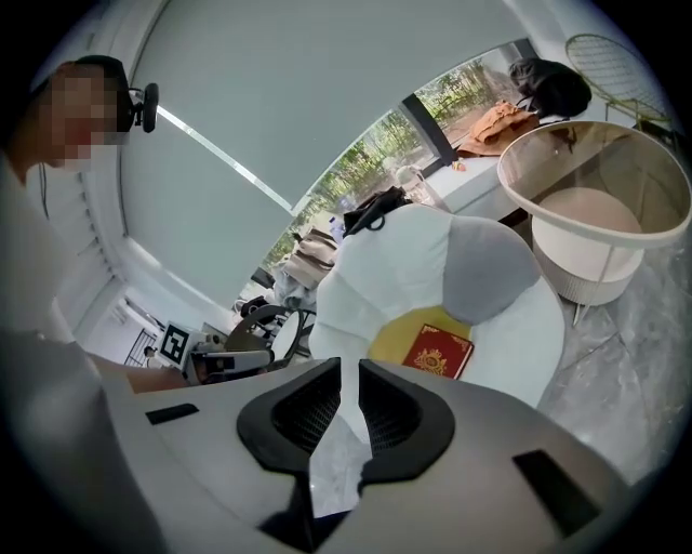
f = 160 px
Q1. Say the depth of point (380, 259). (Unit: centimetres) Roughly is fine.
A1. 57 centimetres

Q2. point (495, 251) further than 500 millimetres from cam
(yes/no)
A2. No

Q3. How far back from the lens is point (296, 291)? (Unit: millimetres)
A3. 1033 millimetres

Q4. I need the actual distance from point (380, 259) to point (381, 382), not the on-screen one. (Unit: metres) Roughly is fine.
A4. 0.52 metres

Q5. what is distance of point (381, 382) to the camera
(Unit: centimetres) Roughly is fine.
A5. 8 centimetres

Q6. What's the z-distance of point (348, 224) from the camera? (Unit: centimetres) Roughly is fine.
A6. 69 centimetres

